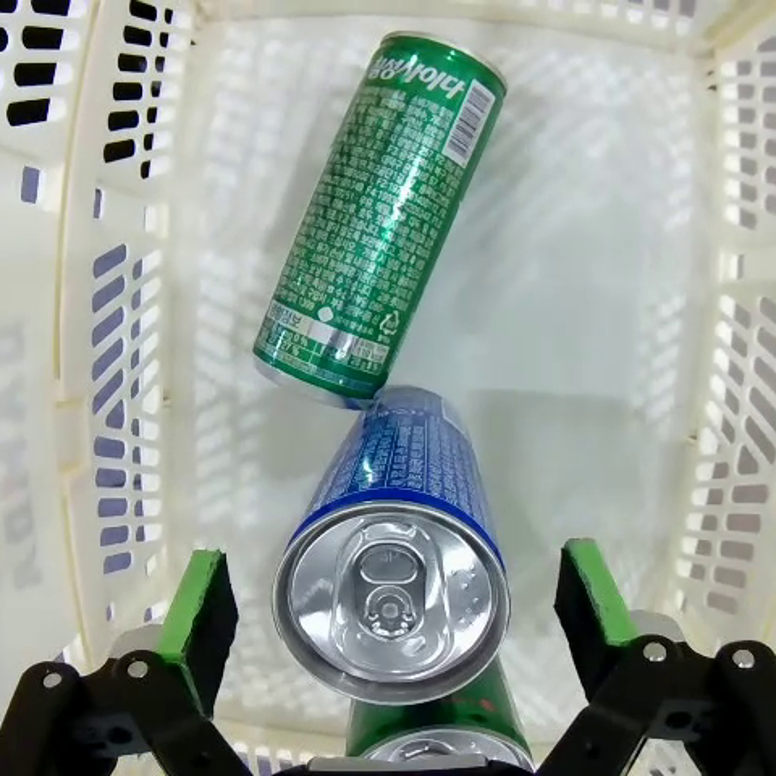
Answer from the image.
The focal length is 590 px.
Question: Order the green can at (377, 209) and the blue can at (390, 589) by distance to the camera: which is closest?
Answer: the blue can

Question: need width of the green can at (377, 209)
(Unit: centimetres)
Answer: ~4.8 cm

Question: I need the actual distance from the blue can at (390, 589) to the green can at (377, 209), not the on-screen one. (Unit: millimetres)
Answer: ~122 mm

